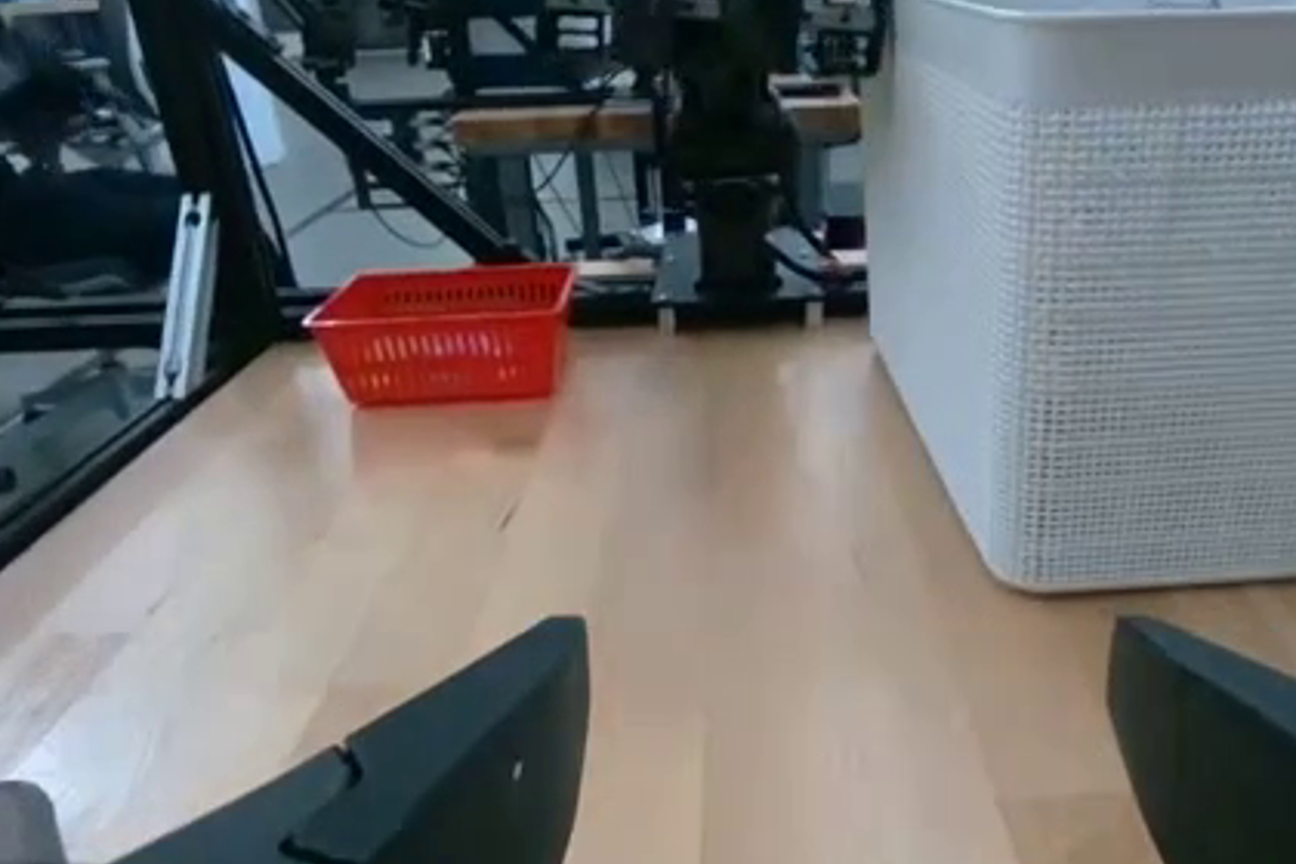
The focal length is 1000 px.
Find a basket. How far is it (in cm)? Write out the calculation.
Pixel: (442, 331)
Endpoints: (316, 340), (566, 329)
Apparent size = √((566 - 316)² + (340 - 329)²) = 250 px
Physical size ≈ 14.6 cm
Distance = focal length × physical size / apparent size = 1000 × 14.6 / 250 = 58.4 cm
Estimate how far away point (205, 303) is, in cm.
67.2
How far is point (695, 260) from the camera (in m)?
0.792
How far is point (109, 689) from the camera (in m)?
0.374
